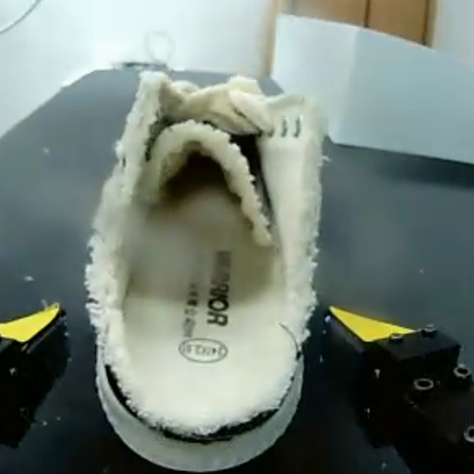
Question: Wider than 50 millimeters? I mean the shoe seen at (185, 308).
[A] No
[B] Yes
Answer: B

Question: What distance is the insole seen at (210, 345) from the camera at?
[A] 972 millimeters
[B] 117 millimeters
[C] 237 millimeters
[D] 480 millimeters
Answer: B

